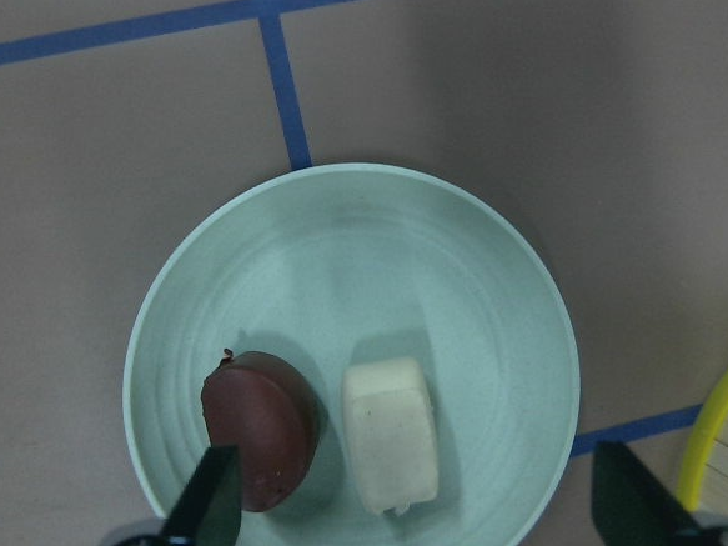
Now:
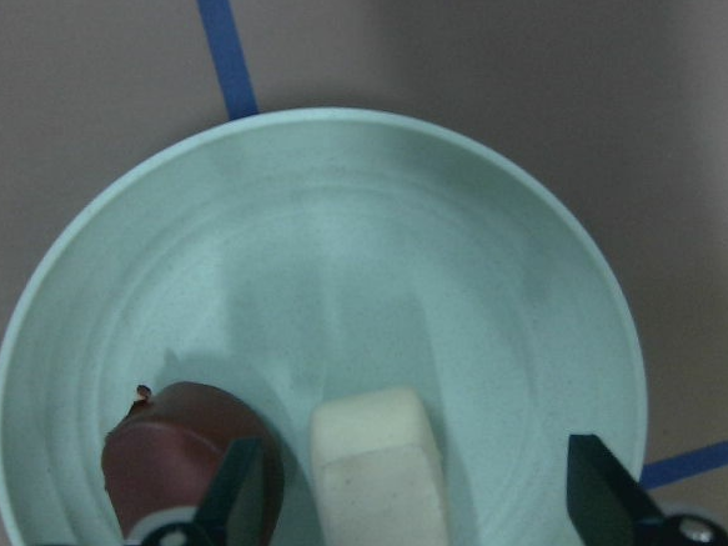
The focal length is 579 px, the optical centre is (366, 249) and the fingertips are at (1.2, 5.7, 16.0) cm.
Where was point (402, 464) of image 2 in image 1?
[406, 402]
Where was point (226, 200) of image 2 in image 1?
[287, 224]
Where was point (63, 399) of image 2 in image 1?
[168, 360]
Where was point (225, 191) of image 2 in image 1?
[287, 218]
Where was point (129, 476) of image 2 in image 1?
[220, 406]
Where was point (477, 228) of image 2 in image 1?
[462, 249]
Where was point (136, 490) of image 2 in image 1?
[224, 417]
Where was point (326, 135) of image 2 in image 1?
[357, 181]
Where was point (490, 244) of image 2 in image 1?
[471, 261]
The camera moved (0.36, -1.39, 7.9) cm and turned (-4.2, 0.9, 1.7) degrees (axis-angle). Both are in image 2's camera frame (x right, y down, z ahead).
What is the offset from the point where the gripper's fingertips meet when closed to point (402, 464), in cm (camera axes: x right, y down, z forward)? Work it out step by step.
Match in image 1: (406, 402)
Lens distortion: small
With the camera's turn undone = (406, 402) rotated by (4.2, -0.9, -1.7) degrees = (400, 356)
Shift in y = 356 - 464 = -108 px
Pixels from centre = 356 - 249 = 107 px
Depth = (focal length × move down - pixels from centre × move ahead) / shift = (579 × (-1.39) - 107 × 7.9) / (-108) = (-804.81 - 845.3) / (-108) = -1650.11 / (-108) = 15.3 cm
Right of the camera = (x - centre x) × depth / focal length = (402 - 366) × 15.3 / 579 = 1.0 cm
Down from the camera = (y - centre y) × depth / focal length = (464 - 249) × 15.3 / 579 = 5.7 cm
From the fingertips = (right, down, depth) - fingertips = (1.0, 5.7, 15.3) - (1.2, 5.7, 16.0) = (-0.2, 0.0, -0.7) cm
Is that point where the fingertips would close? yes
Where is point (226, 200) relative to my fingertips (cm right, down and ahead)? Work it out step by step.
Match in image 1: (287, 224)
Lens distortion: small
With the camera's turn undone = (287, 224) rotated by (4.2, -0.9, -1.7) degrees = (276, 184)
Shift in x = 276 - 226 = 50 px
Pixels from centre = 276 - 366 = -90 px
Depth = (focal length × move right - pixels from centre × move ahead) / shift = (579 × 0.36 - (-90) × 7.9) / 50 = (208.44 - (-711)) / 50 = 919.44 / 50 = 18.4 cm
Right of the camera = (x - centre x) × depth / focal length = (226 - 366) × 18.4 / 579 = -4.4 cm
Down from the camera = (y - centre y) × depth / focal length = (200 - 249) × 18.4 / 579 = -1.6 cm
From the fingertips = (right, down, depth) - fingertips = (-4.4, -1.6, 18.4) - (1.2, 5.7, 16.0) = (-5.6, -7.3, 2.4) cm
Is that point where the fingertips would close? no
